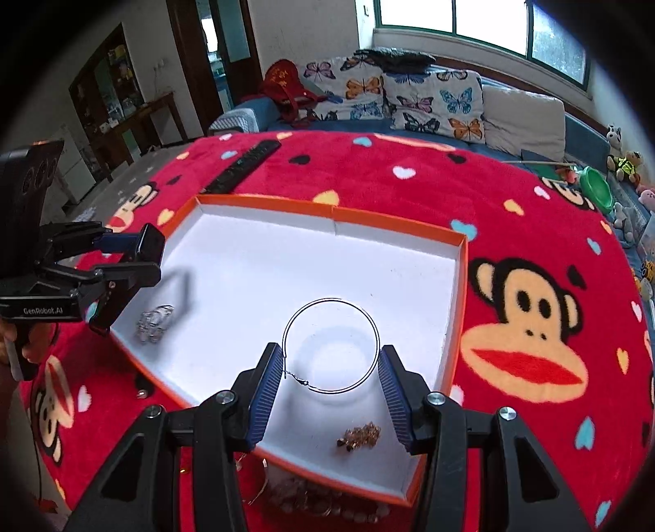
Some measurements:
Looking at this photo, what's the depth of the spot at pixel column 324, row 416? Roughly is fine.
Its depth is about 14 centimeters.
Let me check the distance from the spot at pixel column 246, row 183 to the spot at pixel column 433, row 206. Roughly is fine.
Straight line: 24 centimeters.
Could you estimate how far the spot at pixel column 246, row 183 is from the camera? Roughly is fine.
It's about 31 centimeters away.
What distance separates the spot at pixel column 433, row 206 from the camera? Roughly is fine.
Its depth is about 25 centimeters.
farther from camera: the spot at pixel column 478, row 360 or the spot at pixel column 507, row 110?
The spot at pixel column 507, row 110 is farther.
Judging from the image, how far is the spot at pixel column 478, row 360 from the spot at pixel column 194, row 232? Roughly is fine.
Best guess: 31 centimeters.
